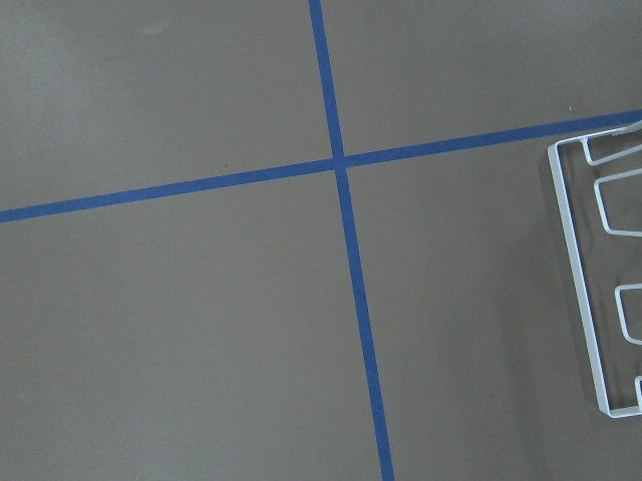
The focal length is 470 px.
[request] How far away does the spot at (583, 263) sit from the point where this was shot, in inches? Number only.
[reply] 15.2
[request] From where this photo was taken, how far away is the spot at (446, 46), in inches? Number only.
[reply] 15.6
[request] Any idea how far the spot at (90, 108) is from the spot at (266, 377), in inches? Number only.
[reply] 11.1
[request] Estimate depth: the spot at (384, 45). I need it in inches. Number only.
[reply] 15.7
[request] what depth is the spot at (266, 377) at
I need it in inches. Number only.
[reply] 15.6
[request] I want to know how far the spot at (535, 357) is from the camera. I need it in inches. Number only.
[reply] 15.2
